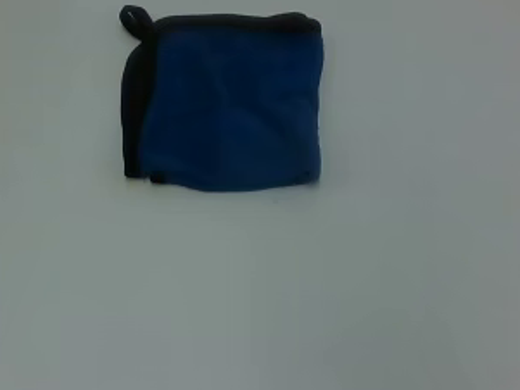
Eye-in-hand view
Let's figure out how wide the rag is. Report lengths in cm. Tell me briefly.
=> 11.0 centimeters wide.
